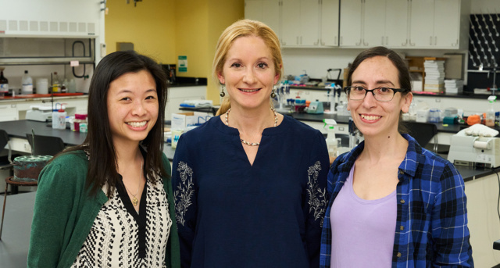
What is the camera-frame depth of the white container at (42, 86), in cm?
826.6
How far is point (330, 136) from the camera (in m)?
3.63
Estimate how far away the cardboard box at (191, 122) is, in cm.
505.9
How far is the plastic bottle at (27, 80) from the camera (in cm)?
810.2
